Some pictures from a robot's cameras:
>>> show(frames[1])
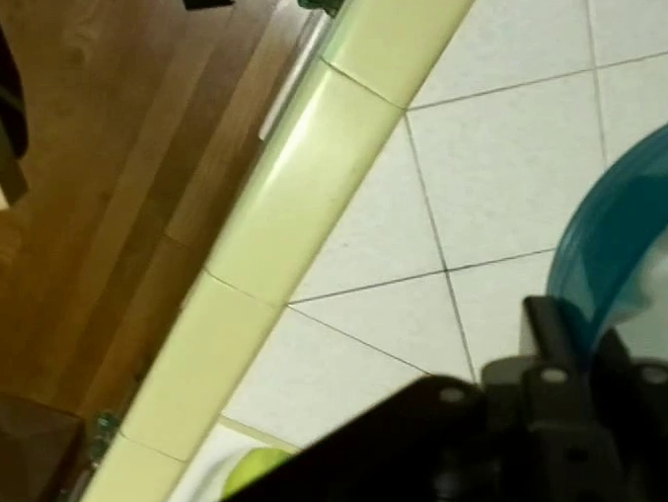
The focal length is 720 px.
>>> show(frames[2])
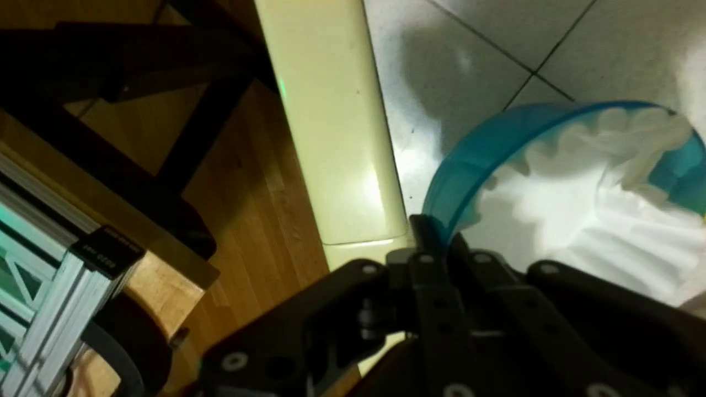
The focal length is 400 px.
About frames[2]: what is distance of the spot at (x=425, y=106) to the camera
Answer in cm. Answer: 21.2 centimeters
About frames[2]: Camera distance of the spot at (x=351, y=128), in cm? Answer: 21.8 centimeters
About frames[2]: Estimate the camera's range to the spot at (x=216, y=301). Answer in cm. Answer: 149.9 centimeters
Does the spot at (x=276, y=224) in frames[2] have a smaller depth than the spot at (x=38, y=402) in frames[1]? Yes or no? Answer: Yes
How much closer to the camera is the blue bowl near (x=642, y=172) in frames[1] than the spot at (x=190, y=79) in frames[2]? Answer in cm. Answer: 55.4 centimeters
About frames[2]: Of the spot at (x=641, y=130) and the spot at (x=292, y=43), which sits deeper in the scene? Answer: The spot at (x=292, y=43)
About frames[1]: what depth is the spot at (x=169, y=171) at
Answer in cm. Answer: 144.9 centimeters
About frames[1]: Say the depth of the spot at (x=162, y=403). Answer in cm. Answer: 52.0 centimeters
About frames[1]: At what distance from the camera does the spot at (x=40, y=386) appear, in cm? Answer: 173.1 centimeters
